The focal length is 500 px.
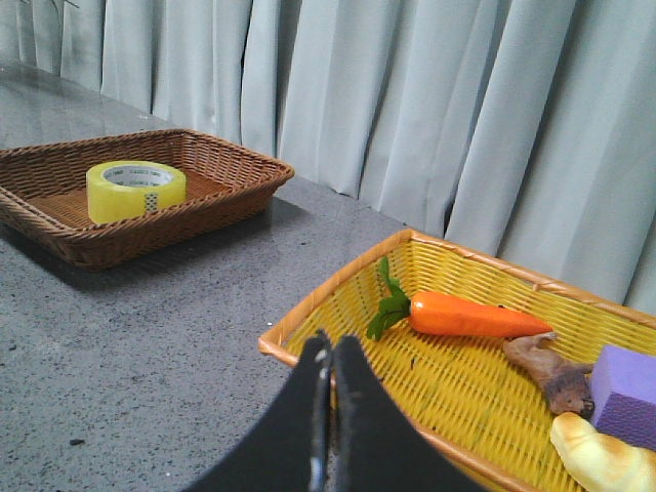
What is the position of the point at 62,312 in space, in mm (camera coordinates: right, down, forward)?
(-240, 68, 449)

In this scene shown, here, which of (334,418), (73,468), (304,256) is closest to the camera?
(334,418)

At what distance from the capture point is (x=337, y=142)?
2.658ft

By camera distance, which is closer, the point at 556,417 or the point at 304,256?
the point at 556,417

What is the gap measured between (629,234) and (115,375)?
0.569 meters

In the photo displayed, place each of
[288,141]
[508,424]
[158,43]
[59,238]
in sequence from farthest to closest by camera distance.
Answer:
[158,43]
[288,141]
[59,238]
[508,424]

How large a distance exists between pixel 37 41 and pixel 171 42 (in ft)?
1.714

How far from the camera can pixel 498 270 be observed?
528 mm

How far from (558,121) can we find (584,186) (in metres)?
0.088

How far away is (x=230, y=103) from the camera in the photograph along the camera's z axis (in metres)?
0.920

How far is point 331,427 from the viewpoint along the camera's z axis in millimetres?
91

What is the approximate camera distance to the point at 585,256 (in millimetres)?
631

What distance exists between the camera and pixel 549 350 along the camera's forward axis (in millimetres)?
493

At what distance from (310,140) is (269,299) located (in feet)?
1.289

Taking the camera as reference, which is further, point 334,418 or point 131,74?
point 131,74

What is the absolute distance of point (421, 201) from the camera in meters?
0.732

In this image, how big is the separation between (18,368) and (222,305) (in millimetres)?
175

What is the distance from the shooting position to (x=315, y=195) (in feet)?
2.662

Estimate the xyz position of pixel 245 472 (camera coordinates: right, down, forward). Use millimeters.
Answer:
(-11, 31, 66)

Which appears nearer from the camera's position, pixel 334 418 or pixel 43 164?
pixel 334 418

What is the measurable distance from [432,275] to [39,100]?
2.973ft

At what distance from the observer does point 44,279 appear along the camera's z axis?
48.7 centimetres

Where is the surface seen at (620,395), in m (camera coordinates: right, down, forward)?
(0.213, 0.118, 0.373)
